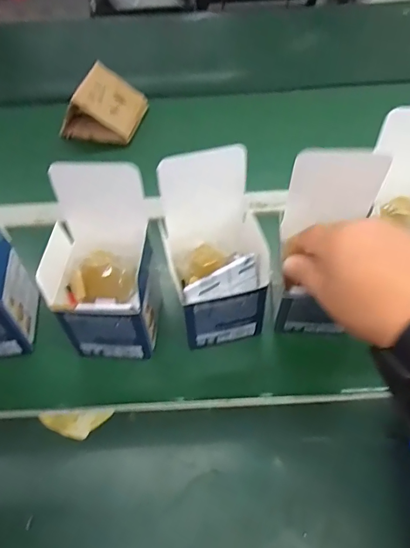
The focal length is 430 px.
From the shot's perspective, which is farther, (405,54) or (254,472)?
(405,54)

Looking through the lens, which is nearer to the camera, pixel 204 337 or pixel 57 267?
pixel 57 267

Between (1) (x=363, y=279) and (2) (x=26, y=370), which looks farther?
(2) (x=26, y=370)

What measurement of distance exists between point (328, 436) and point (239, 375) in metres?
0.12

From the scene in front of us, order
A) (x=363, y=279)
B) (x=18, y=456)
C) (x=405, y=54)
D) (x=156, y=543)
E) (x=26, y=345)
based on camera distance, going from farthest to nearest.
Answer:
(x=405, y=54) > (x=26, y=345) > (x=18, y=456) > (x=156, y=543) > (x=363, y=279)

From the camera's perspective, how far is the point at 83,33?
105.9 cm

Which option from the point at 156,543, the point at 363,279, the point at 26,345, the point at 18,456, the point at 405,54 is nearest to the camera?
the point at 363,279

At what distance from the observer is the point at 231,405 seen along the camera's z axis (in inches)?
16.57

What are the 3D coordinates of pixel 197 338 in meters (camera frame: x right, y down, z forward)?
(-0.008, 0.067, 0.445)

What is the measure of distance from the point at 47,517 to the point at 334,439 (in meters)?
0.26

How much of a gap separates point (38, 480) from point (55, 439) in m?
0.04

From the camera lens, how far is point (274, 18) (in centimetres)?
82.6

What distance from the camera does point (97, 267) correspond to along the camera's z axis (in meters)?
0.42

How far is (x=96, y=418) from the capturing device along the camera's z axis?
0.41 metres

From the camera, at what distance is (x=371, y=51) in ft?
2.75

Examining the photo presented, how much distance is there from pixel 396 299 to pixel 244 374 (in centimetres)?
23.7

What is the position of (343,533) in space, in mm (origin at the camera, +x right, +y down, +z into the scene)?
(111, 208, 346)

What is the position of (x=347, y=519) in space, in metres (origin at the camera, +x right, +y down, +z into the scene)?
(0.117, 0.200, 0.351)

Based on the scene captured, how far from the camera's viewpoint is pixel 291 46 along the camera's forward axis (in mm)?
843

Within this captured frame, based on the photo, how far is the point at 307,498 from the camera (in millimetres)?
360

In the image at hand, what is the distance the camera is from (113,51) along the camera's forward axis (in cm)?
107.9

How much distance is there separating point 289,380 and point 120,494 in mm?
213

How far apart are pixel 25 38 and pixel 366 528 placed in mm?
1154
